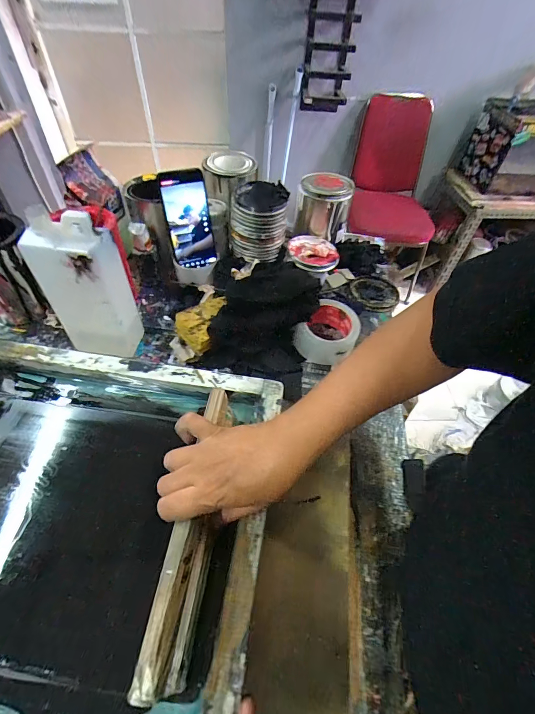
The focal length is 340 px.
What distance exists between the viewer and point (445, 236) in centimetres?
197.0

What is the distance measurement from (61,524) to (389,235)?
1648 millimetres

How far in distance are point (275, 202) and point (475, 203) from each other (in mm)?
1593

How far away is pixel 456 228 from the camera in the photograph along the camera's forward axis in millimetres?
1902

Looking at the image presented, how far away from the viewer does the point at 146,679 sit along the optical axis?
24.0 centimetres

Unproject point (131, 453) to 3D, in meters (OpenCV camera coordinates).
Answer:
(-0.183, 0.130, 0.459)

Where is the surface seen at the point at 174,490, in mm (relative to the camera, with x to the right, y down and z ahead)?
(-85, 122, 313)

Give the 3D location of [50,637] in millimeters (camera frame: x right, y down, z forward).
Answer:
(-209, 270, 329)

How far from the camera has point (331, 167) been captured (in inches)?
93.06

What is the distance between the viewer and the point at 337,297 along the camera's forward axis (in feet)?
2.18

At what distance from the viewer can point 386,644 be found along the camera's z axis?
0.34m

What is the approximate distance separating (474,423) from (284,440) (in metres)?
1.45

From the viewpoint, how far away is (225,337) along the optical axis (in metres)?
0.57

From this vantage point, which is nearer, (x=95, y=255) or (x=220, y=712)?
(x=220, y=712)

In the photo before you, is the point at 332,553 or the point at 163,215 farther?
the point at 163,215

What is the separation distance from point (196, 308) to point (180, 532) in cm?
34.0

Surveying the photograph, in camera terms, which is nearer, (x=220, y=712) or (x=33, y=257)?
(x=220, y=712)

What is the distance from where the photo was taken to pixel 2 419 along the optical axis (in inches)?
18.30

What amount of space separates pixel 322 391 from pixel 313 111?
1.79m

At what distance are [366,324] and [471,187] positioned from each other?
157.6 cm

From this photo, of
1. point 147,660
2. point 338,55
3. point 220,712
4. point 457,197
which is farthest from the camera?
point 457,197

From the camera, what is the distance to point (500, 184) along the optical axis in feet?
5.52

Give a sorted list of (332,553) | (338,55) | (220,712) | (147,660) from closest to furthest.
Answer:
(147,660) < (220,712) < (332,553) < (338,55)
